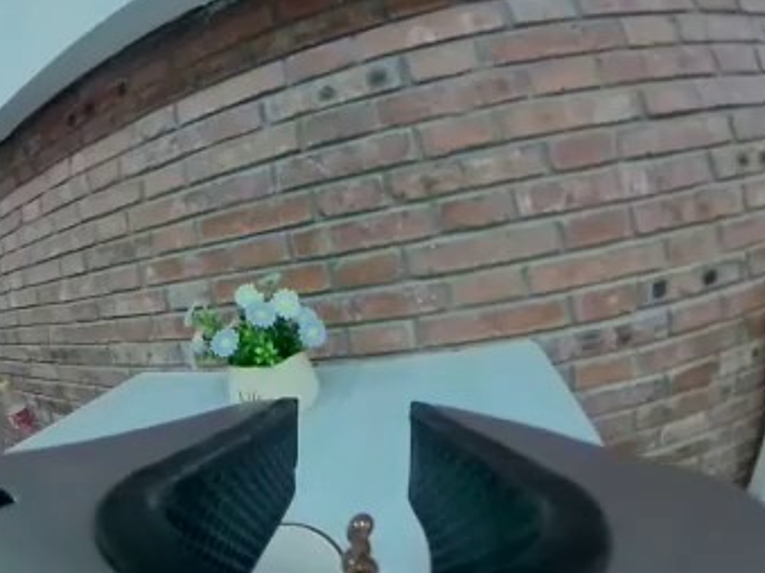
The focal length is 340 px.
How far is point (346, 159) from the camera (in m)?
0.525
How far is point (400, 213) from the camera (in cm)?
51.4
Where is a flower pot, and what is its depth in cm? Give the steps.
Pixel: (289, 377)
Edges: (229, 381), (317, 381)
Span in pixels = 317 - 229 = 88 px
Physical span ≈ 11.8 cm
Depth = focal length * physical span / span in pixels = 340 * 11.8 / 88 = 45.6 cm
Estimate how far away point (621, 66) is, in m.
0.405
